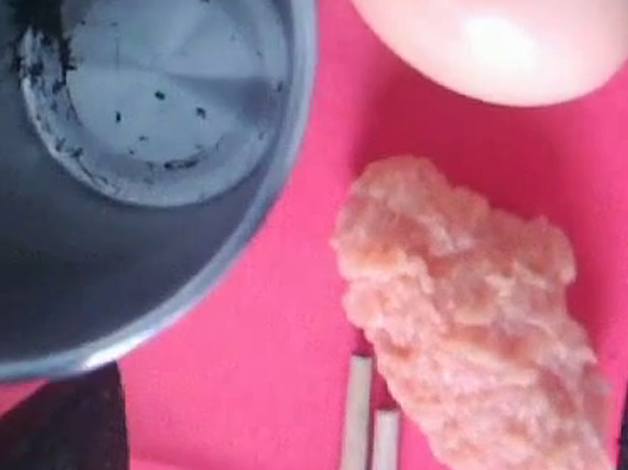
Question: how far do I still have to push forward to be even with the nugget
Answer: The forward distance from the fingertips along the gripper's axis to the nugget is 1.1 inches.

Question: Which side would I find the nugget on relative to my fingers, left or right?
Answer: Relative to the gripper, the nugget is on the right.

